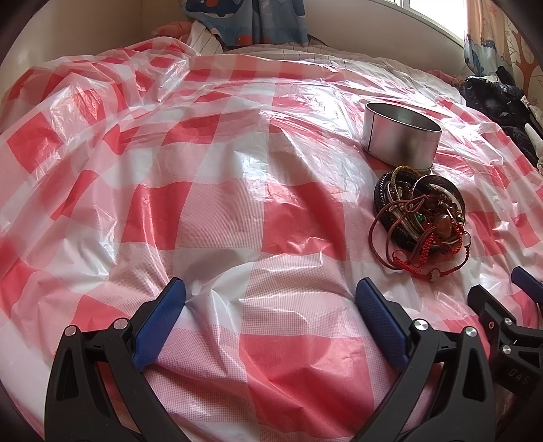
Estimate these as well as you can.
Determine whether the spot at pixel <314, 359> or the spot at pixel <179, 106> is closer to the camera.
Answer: the spot at pixel <314, 359>
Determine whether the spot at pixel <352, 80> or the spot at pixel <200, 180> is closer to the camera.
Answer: the spot at pixel <200, 180>
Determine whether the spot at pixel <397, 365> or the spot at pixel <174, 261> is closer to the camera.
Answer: the spot at pixel <397, 365>
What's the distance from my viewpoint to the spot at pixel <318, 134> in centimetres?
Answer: 20.0 cm
